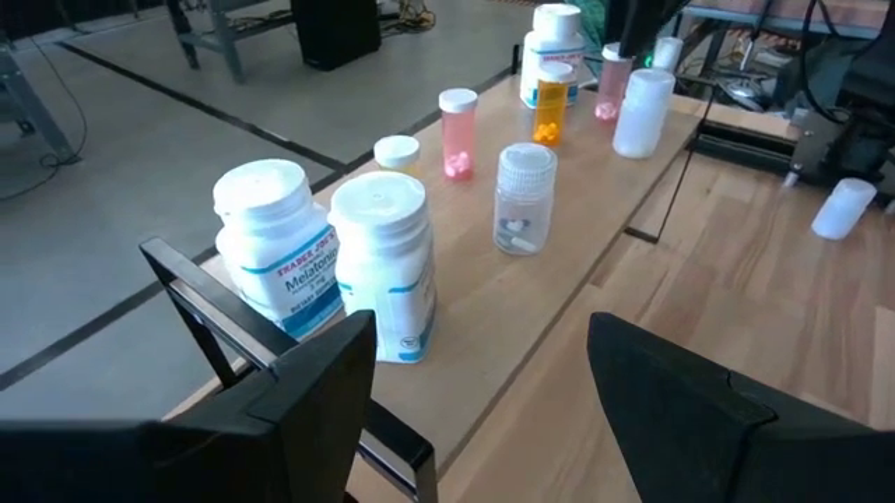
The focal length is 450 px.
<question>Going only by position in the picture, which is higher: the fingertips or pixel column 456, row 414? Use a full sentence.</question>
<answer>In the picture, the fingertips appear higher than pixel column 456, row 414.</answer>
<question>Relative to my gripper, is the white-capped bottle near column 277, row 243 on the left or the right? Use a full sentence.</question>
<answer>Compared with the jaws, the white-capped bottle near column 277, row 243 is off to the left.</answer>
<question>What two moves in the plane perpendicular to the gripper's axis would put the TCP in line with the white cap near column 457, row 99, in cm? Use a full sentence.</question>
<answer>The sideways and vertical offset from the gripper's axis to the white cap near column 457, row 99 is 0.6 cm to the left and 5.0 cm up.</answer>
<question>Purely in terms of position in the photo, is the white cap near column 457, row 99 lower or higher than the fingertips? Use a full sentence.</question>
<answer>The white cap near column 457, row 99 is higher in the photo.</answer>
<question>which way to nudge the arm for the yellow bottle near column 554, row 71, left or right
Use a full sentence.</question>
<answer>To line up with the yellow bottle near column 554, row 71, the gripper must shift right.</answer>
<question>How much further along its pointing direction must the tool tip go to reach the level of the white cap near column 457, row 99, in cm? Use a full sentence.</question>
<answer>The along-axis distance from the fingertips to the white cap near column 457, row 99 works out to 23.4 cm.</answer>
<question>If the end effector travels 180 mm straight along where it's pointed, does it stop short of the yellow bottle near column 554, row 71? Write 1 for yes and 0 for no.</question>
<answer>1</answer>
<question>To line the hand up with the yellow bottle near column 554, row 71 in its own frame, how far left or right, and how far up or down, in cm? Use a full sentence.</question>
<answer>The in-plane displacement from the gripper axis to the yellow bottle near column 554, row 71 amounts to 7.0 cm to the right and 7.0 cm up.</answer>
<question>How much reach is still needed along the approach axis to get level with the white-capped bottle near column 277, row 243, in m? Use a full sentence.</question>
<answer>The axial distance from the jaws to the white-capped bottle near column 277, row 243 is 0.089 m.</answer>
